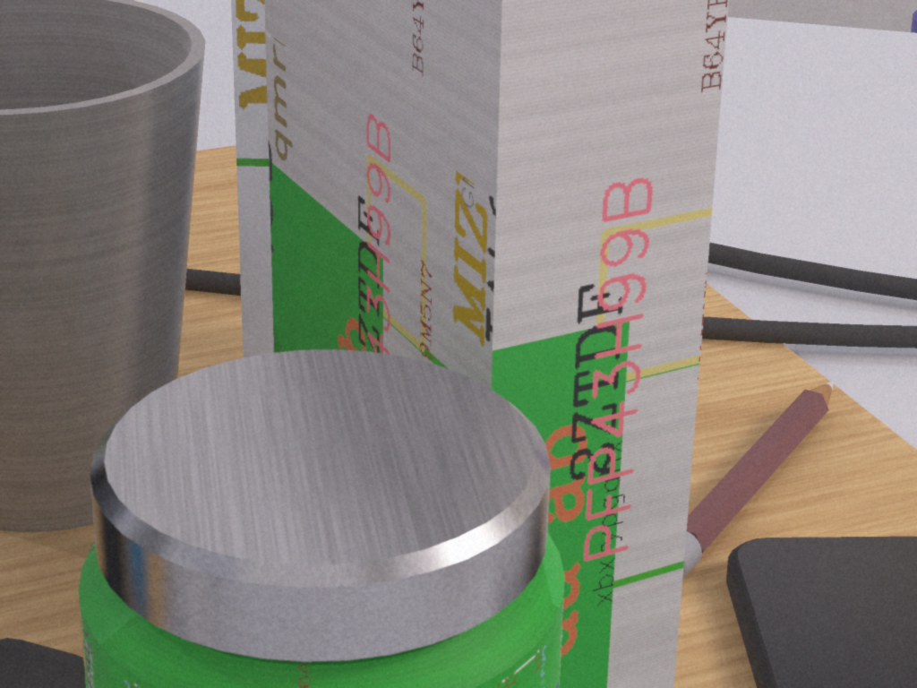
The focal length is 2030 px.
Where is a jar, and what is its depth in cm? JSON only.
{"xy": [321, 532], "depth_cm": 25.6}
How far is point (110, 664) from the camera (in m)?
0.266
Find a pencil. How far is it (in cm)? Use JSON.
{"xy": [752, 471], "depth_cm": 47.9}
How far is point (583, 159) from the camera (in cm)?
31.4
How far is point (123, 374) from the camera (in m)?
0.453
